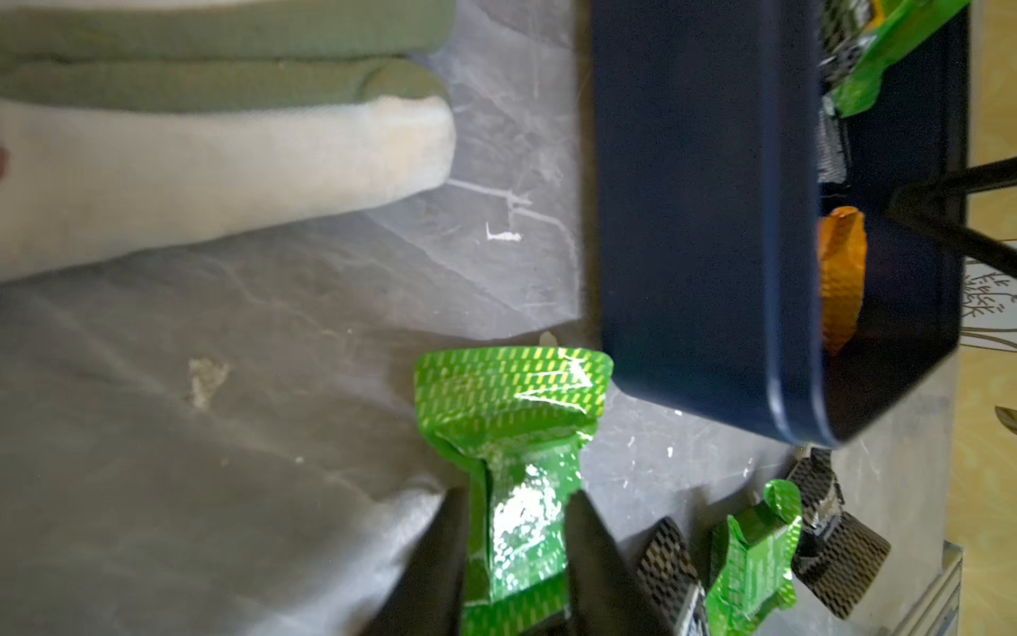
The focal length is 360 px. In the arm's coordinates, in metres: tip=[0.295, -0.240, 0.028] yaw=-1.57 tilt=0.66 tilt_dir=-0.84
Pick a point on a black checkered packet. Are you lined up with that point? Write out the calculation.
Black checkered packet: pixel (842, 553)
Going straight down, the gripper lands at: (511, 509)
Error right in the picture ≈ 0.232 m
Error up in the picture ≈ -0.096 m
Picture right, in the arm's axes = (cos(yaw), sin(yaw)) = (cos(-1.57), sin(-1.57)) = (0.001, -1.000)
Picture up, in the arm's axes = (-sin(yaw), cos(yaw)) = (1.000, 0.001)
Move = error right × picture right + error up × picture up = 0.232 × (0.001, -1.000) + (-0.096) × (1.000, 0.001) = (-0.096, -0.232) m
Goal = tip + move = (0.295, -0.240) + (-0.096, -0.232) = (0.199, -0.472) m
Length of the move = √((-0.096)² + (-0.232)²) = 0.251 m
Lined up (within 0.02 m)? 0.251 ≥ 0.02, so no
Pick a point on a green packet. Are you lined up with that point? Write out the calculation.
Green packet: pixel (754, 546)
Going straight down, the gripper lands at: (511, 509)
Error right in the picture ≈ 0.137 m
Error up in the picture ≈ -0.061 m
Picture right, in the arm's axes = (cos(yaw), sin(yaw)) = (cos(-1.57), sin(-1.57)) = (0.001, -1.000)
Picture up, in the arm's axes = (-sin(yaw), cos(yaw)) = (1.000, 0.001)
Move = error right × picture right + error up × picture up = 0.137 × (0.001, -1.000) + (-0.061) × (1.000, 0.001) = (-0.061, -0.137) m
Goal = tip + move = (0.295, -0.240) + (-0.061, -0.137) = (0.234, -0.377) m
Length of the move = √((-0.061)² + (-0.137)²) = 0.150 m
Lined up (within 0.02 m)? 0.150 ≥ 0.02, so no
